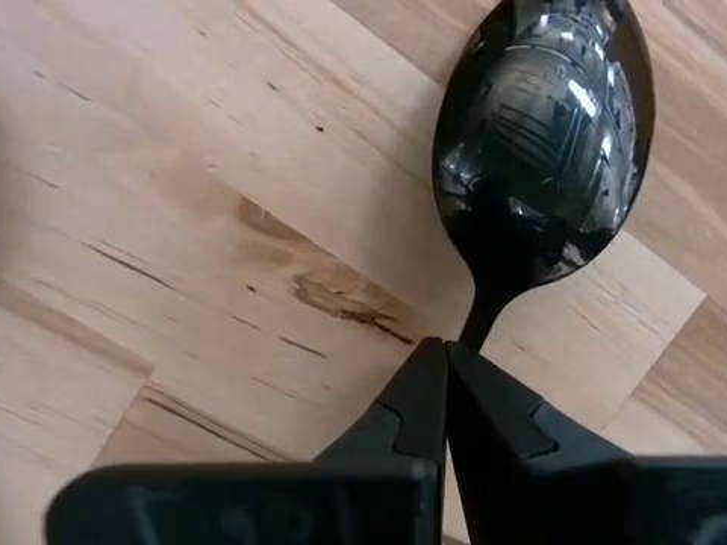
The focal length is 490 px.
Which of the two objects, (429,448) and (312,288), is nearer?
(429,448)

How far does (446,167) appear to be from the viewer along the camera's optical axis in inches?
3.52

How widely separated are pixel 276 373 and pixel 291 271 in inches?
0.87

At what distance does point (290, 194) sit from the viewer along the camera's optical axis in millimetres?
99

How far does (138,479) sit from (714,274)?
119 mm

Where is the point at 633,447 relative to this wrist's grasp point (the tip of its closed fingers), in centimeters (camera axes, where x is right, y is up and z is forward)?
(4.5, -2.4, 0.4)

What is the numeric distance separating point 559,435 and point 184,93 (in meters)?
0.087

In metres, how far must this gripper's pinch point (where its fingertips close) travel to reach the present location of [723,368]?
0.066

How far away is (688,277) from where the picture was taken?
0.105 meters

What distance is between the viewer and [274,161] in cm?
9.8

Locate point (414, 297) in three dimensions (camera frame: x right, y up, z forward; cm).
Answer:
(1.1, -0.5, 10.3)

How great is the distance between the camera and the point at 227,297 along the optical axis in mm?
102

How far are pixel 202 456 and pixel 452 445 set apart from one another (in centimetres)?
5.4

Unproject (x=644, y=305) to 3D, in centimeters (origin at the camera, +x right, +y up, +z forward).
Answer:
(6.4, -0.7, 10.6)

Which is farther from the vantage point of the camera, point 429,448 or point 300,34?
point 300,34

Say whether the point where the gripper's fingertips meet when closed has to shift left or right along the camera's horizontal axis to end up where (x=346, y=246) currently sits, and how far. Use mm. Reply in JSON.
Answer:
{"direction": "left", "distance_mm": 23}

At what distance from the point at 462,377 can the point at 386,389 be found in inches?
0.54

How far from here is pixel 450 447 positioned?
0.090 meters

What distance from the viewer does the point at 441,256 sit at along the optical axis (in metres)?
0.102

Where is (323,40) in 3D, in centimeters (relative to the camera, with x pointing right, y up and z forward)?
(-0.7, 4.4, 9.4)

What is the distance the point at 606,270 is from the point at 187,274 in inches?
3.49

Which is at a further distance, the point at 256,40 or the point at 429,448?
the point at 256,40

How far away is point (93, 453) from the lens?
4.19 inches

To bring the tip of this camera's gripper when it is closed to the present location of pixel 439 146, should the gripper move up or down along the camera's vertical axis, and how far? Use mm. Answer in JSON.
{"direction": "up", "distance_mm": 42}

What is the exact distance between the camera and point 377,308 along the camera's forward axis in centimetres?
10.3
